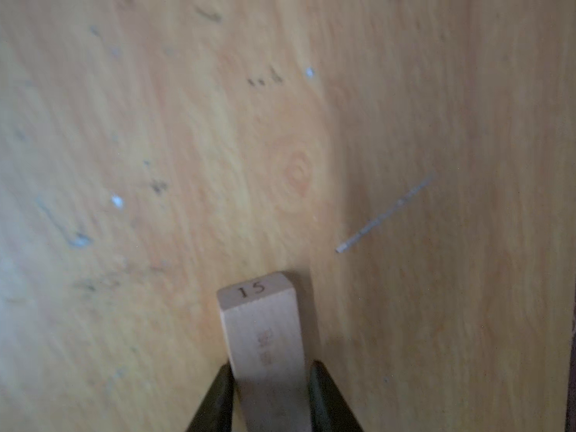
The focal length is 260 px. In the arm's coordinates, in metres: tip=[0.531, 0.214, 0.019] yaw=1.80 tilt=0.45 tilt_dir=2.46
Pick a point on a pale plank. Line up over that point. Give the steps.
Pale plank: at (260, 320)
Going straight down, the gripper lands at: (264, 377)
Error right in the picture ≈ -0.004 m
Error up in the picture ≈ 0.026 m
Picture right, in the arm's axes = (cos(yaw), sin(yaw)) = (cos(1.80), sin(1.80)) = (-0.227, 0.974)
Picture up, in the arm's axes = (-sin(yaw), cos(yaw)) = (-0.974, -0.227)
Move = error right × picture right + error up × picture up = -0.004 × (-0.227, 0.974) + 0.026 × (-0.974, -0.227) = (-0.024, -0.010) m
New position = tip + move = (0.531, 0.214) + (-0.024, -0.010) = (0.507, 0.204) m
Distance to move = √((-0.024)² + (-0.010)²) = 0.026 m
Lined up before moving (within 0.02 m)? 0.026 ≥ 0.02, so no
